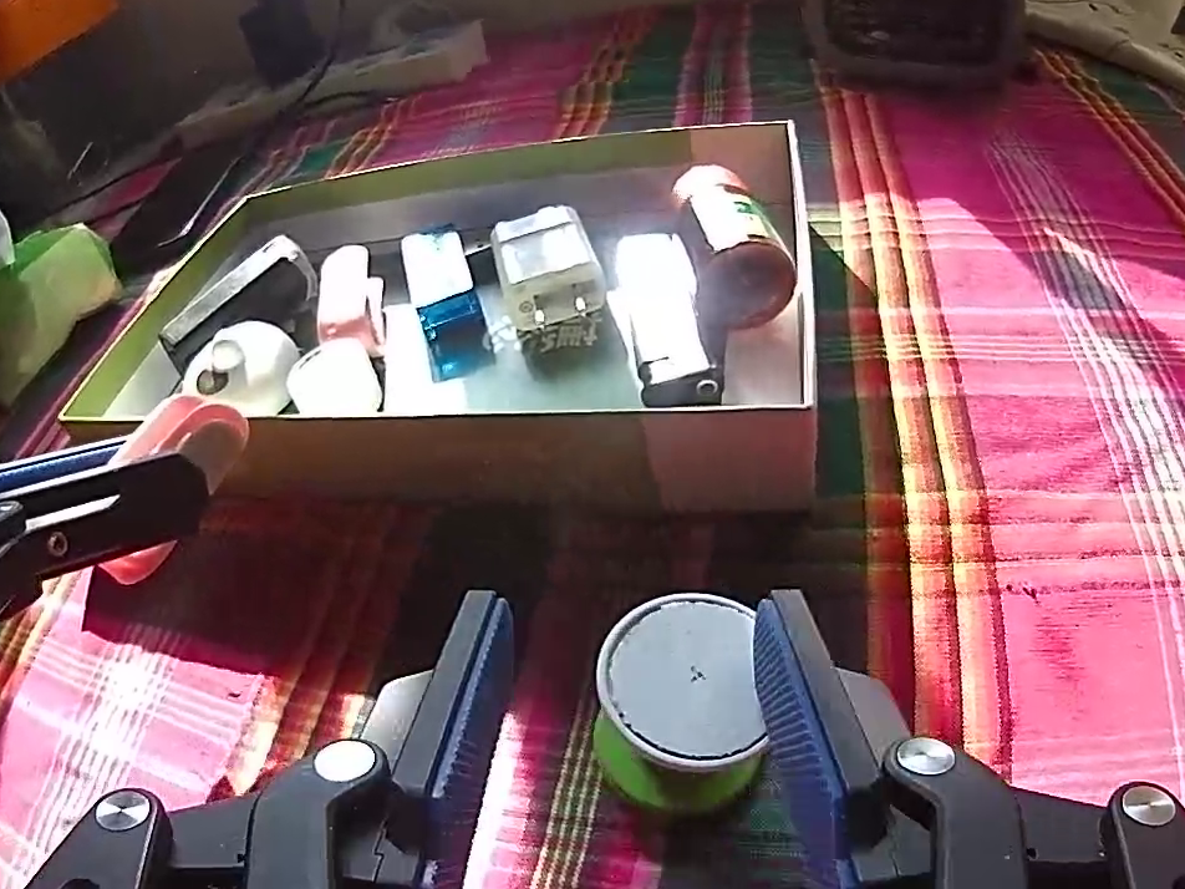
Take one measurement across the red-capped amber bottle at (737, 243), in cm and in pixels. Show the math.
Real size ≈ 2.7 cm
Opposite edges: (688, 253), (780, 235)
Apparent size = √((780 - 688)² + (253 - 235)²) = 94 px
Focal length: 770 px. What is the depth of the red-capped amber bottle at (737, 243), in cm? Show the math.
Depth = focal length · real size / apparent size = 770 · 2.7 / 94 = 22.1 cm
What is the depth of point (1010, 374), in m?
0.201
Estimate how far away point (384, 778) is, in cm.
7.7
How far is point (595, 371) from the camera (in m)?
0.230
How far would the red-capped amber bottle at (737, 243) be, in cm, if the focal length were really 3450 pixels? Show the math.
Depth = focal length · real size / apparent size = 3450 · 2.7 / 94 = 99.1 cm
